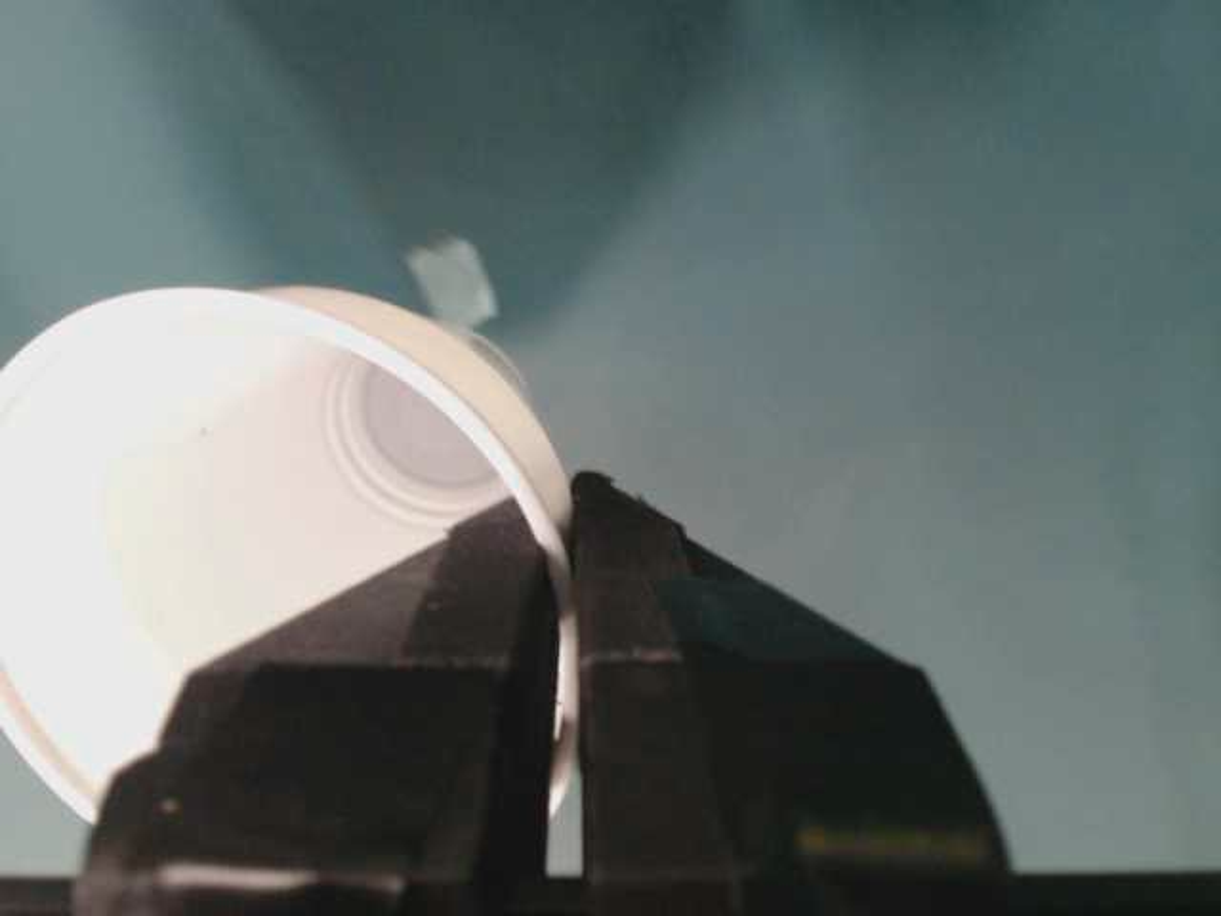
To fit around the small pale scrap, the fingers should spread 0.5 inches.
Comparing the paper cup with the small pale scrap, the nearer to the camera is the paper cup.
